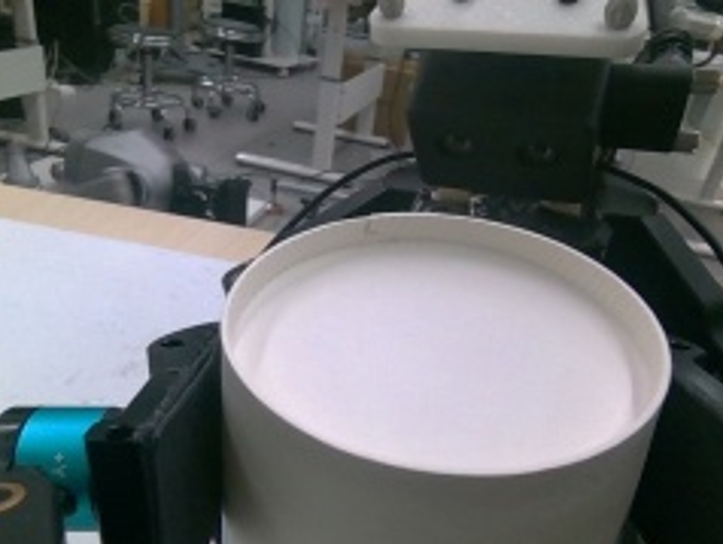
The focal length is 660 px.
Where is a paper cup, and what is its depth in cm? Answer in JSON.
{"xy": [445, 357], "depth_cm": 8.6}
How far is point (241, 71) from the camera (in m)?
4.455
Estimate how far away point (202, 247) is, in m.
0.547
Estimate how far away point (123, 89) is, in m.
3.478
